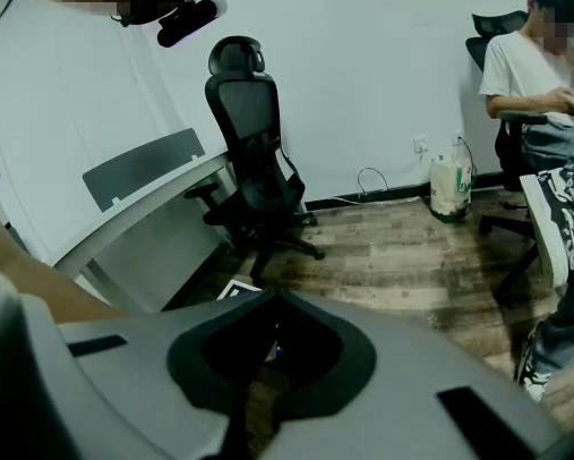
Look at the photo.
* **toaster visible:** No
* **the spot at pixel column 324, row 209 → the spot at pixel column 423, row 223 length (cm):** 73.3
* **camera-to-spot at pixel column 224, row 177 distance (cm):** 129.4
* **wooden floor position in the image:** column 374, row 261
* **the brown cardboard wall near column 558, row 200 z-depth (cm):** Not in frame
